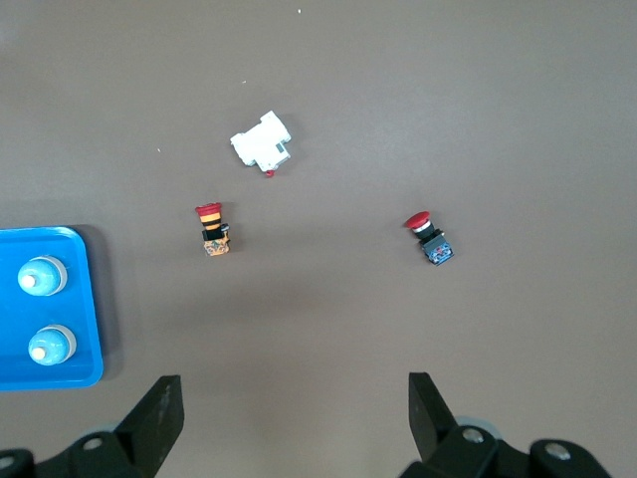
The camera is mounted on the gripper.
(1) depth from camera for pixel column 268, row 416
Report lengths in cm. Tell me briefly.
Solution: It's roughly 65.3 centimeters from the lens.
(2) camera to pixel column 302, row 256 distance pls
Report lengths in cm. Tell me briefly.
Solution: I'd say 60.9 centimeters.
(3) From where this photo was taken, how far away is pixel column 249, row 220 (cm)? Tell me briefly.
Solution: Estimated at 60.4 centimeters.
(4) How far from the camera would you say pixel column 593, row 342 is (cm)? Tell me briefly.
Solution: Roughly 61.4 centimeters.
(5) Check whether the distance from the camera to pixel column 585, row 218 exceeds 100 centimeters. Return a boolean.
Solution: False
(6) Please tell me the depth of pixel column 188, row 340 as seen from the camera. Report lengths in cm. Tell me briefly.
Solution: It's roughly 63.6 centimeters from the lens.
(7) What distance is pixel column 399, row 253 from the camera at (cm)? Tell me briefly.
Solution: I'd estimate 60.4 centimeters.
